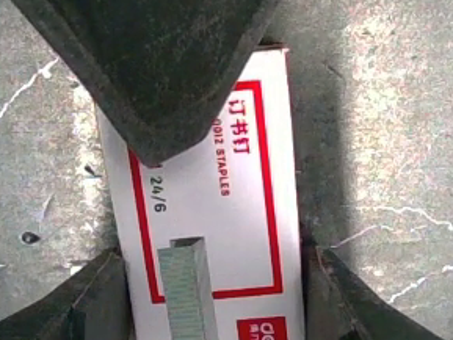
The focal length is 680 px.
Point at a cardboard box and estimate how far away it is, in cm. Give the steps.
Location: (213, 198)
Edge pixels: (119, 238), (296, 225)
Size in pixels = √((296 − 119)² + (238 − 225)²) = 177 px
Real size ≈ 3.6 cm
Depth = focal length × real size ÷ size in pixels = 680 × 3.6 ÷ 177 = 13.8 cm
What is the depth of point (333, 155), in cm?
14.7
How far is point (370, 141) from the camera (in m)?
0.146
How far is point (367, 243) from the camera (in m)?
0.152
